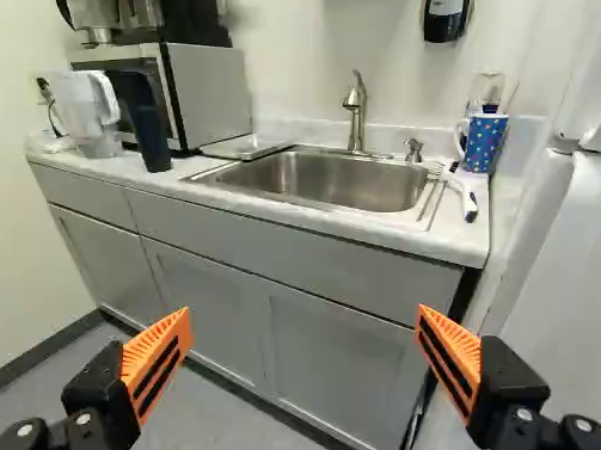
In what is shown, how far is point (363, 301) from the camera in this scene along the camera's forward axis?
57.6cm

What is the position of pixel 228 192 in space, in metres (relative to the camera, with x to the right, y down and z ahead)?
(-0.167, -0.073, 0.680)

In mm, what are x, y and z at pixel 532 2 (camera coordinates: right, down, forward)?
(570, -545, 724)

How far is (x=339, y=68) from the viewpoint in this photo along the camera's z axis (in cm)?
100.3

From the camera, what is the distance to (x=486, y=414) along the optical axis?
0.347ft

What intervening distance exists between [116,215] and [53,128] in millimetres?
509

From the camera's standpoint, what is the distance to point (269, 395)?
927 millimetres

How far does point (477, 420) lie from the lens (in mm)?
110

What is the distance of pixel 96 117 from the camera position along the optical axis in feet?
2.951

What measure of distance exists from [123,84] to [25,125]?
1.516 feet

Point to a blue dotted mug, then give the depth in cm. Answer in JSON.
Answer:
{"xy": [485, 143], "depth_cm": 74.4}

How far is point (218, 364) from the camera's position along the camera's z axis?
101.3 cm

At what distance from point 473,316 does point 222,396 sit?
38.87 inches

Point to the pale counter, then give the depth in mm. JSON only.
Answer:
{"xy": [452, 239], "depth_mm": 465}

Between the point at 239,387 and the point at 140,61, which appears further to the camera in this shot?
the point at 239,387

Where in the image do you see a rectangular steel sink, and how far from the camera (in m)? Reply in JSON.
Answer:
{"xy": [326, 179], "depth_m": 0.993}

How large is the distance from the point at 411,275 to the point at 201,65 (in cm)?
90.1

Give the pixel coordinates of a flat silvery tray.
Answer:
[246, 147]

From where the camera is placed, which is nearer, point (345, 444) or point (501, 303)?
point (501, 303)

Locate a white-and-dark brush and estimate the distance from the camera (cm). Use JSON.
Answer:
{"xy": [467, 198], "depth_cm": 57.6}

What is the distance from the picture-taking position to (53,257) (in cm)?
120.6

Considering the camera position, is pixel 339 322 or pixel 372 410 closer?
pixel 339 322
